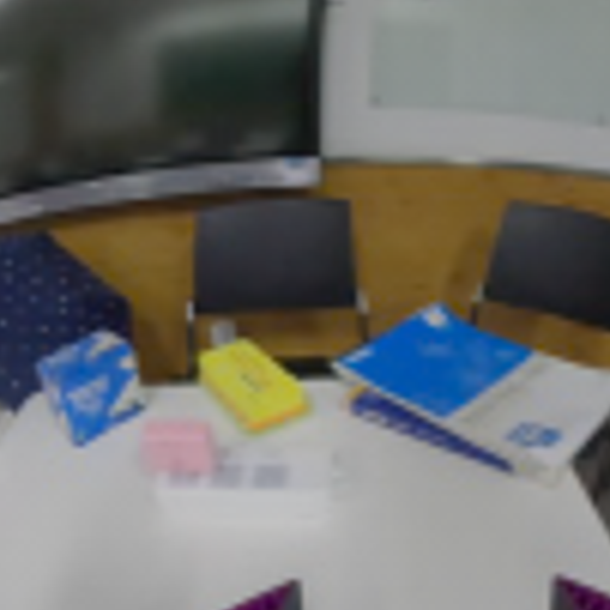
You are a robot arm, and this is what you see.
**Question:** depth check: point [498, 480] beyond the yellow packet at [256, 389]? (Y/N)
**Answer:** N

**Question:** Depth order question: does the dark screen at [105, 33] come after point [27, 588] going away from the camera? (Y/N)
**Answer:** Y

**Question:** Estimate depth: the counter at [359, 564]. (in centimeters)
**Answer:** 41.2 cm

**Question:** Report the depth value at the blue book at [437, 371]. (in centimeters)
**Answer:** 64.4 cm

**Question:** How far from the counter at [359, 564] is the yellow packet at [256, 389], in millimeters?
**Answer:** 257 mm

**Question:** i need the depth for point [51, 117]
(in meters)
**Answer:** 1.407 m

